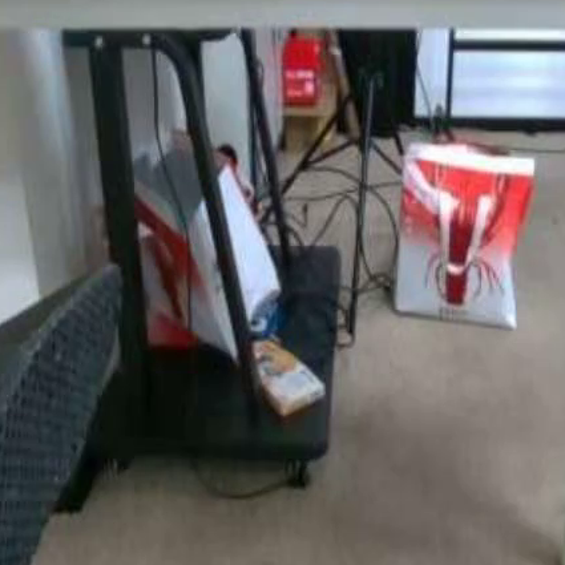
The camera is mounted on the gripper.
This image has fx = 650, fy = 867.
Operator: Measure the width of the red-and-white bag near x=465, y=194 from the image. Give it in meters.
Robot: approximately 0.26 m
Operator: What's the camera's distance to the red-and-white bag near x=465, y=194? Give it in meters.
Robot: approximately 1.44 m
